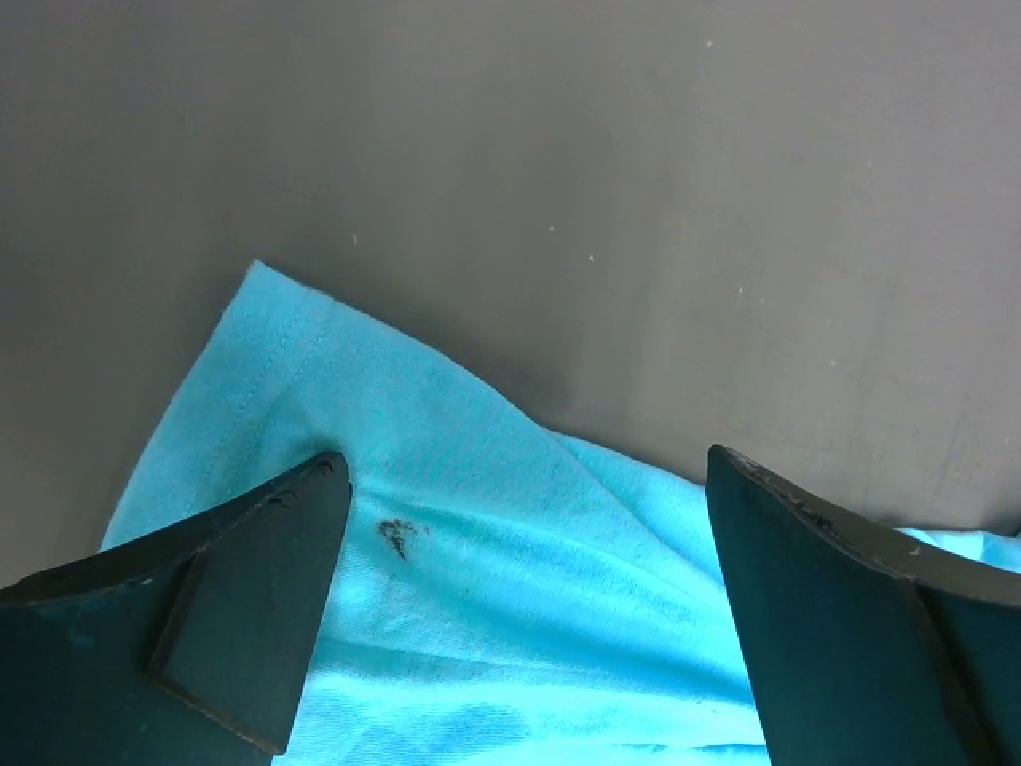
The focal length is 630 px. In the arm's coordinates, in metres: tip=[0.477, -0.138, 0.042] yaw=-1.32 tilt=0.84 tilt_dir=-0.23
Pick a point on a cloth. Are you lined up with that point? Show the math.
Cloth: pixel (530, 613)
Where the gripper would land if lowered straight down: (506, 455)
Gap right in the picture ~ 0.008 m
Gap up in the picture ~ -0.046 m
Picture right, in the arm's axes = (cos(yaw), sin(yaw)) = (cos(-1.32), sin(-1.32)) = (0.248, -0.969)
Picture up, in the arm's axes = (-sin(yaw), cos(yaw)) = (0.969, 0.248)
Move = gap right * picture right + gap up * picture up = 0.008 * (0.248, -0.969) + (-0.046) * (0.969, 0.248) = (-0.043, -0.019) m
New position = tip + move = (0.477, -0.138) + (-0.043, -0.019) = (0.434, -0.157) m
Length of the move = sqrt((-0.043)**2 + (-0.019)**2) = 0.047 m
Lined up (within 0.02 m)? 0.047 >= 0.02, so no
